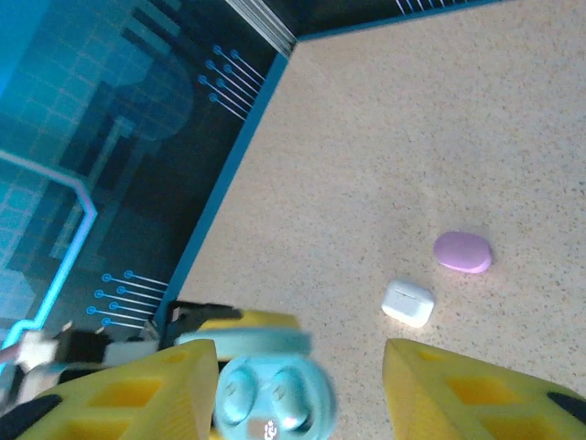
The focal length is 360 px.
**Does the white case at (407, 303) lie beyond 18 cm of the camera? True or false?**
True

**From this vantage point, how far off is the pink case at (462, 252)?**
38.6 cm

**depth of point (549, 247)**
35.5 cm

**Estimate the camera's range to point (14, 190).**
61.0 cm

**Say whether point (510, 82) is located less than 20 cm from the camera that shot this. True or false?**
False

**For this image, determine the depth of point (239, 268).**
66.7 cm

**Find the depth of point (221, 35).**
77.7 cm

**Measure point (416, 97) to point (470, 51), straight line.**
9.1 cm

